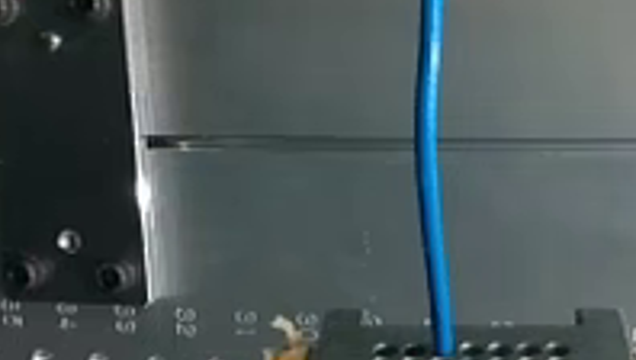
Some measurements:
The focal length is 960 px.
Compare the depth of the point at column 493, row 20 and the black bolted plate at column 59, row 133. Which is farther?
The black bolted plate at column 59, row 133 is the farther one.
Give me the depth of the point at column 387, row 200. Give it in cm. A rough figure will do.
28 cm from the camera.
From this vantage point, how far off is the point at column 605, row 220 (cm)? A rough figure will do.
The depth is 26 cm.
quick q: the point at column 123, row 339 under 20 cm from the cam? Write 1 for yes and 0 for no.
0
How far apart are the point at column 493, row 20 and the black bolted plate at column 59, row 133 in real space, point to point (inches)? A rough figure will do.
Best guess: 5 in.
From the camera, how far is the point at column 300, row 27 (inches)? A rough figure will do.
I'd estimate 11 in.
